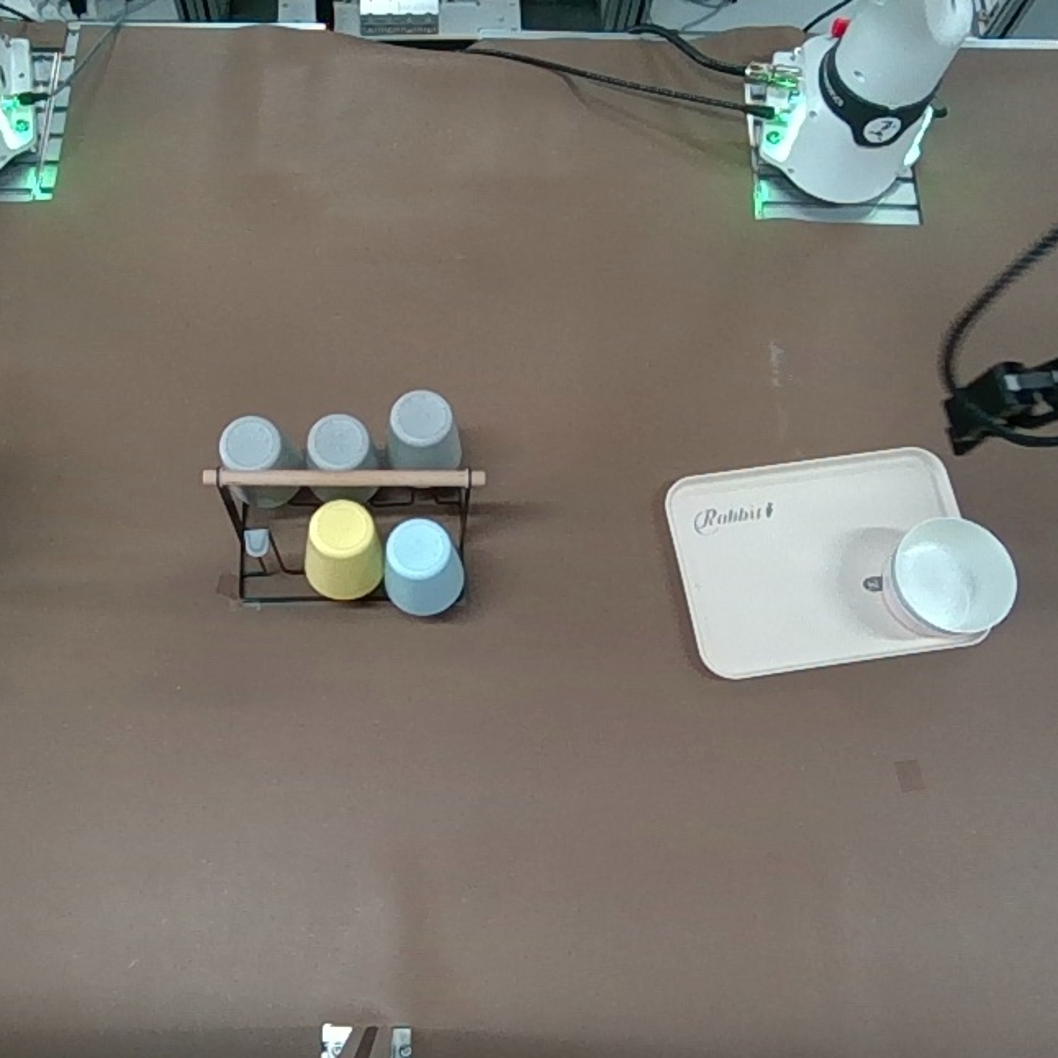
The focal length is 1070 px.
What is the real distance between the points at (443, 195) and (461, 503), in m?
0.387
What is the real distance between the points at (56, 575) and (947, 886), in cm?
93.2
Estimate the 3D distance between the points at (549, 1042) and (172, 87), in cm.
115.7
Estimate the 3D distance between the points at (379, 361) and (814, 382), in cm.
48.3
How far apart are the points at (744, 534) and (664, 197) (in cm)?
43.3
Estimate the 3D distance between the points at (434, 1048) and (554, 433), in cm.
63.2
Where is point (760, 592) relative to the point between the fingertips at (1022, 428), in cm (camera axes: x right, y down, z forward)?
-3.7, 11.9, 39.4
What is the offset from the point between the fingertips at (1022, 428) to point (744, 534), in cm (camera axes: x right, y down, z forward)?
-4.7, 6.0, 41.5
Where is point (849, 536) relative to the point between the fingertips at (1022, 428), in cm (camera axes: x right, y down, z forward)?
6.3, 6.1, 41.4
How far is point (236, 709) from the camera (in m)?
1.070
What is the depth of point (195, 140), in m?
1.296
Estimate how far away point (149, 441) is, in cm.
116.6
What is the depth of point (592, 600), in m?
1.105
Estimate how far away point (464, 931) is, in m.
1.000
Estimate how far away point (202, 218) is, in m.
1.259
